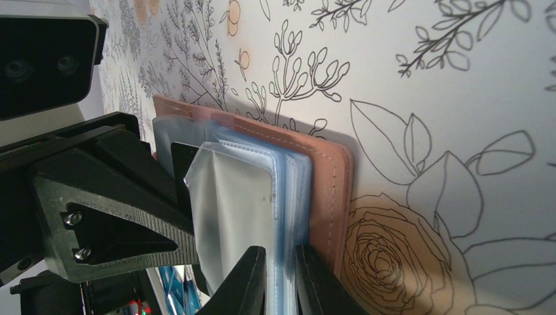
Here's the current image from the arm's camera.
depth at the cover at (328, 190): 8 cm
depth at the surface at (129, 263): 14 cm
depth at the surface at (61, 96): 13 cm
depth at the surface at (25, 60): 11 cm
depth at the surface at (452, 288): 6 cm
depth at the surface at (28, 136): 14 cm
